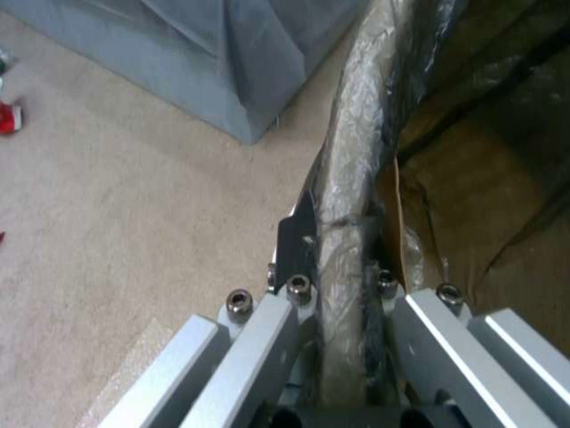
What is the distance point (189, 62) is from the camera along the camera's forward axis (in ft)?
2.012

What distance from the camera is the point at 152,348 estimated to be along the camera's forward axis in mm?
464

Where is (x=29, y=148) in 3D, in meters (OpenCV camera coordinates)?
(-0.679, -0.138, 0.759)

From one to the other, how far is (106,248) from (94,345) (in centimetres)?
15.2

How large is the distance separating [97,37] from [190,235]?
1.913 ft

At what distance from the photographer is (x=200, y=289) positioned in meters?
0.506

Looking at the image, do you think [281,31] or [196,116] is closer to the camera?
[281,31]

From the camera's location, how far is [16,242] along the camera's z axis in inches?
23.76

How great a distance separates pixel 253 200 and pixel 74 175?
45.6 centimetres

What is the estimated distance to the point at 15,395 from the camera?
1.476 ft

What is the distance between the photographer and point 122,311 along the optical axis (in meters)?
0.502

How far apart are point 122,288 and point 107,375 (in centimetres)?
11.8

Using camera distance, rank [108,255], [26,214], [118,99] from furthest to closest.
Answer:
[118,99] → [26,214] → [108,255]

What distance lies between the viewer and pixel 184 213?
1.944 feet

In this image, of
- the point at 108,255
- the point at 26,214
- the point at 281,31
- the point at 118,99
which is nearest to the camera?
the point at 281,31

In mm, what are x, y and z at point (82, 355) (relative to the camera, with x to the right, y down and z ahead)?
(-334, 170, 471)

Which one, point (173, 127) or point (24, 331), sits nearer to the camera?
point (24, 331)

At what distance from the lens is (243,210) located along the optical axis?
1.902 feet

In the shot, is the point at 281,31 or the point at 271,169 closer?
the point at 281,31

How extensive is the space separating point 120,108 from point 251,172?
0.446 m

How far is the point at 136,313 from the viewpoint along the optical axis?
19.61 inches

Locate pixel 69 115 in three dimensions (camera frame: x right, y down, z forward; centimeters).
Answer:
(-60.9, -21.6, 80.7)

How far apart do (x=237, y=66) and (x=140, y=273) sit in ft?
1.093
